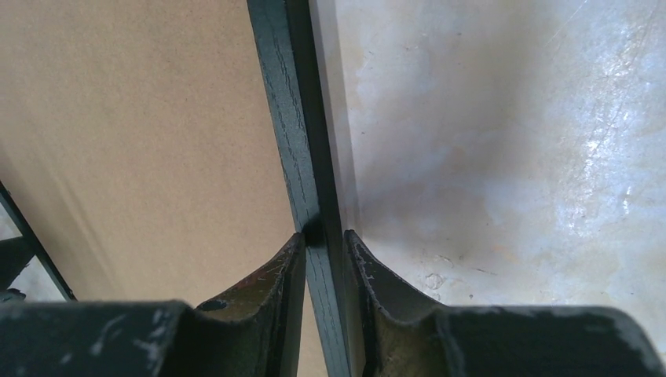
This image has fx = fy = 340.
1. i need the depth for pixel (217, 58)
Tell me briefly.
Maybe 14.2 cm.
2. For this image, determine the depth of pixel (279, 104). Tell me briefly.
I'd say 13.3 cm.
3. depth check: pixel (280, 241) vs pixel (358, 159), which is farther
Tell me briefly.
Pixel (280, 241), I'd say.
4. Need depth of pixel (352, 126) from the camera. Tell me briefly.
Looks like 13.1 cm.
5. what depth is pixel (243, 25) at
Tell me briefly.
The depth is 12.8 cm.
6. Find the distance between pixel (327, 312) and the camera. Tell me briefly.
Close to 18.3 cm.
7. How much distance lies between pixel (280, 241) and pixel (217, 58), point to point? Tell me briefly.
Roughly 9.0 cm.
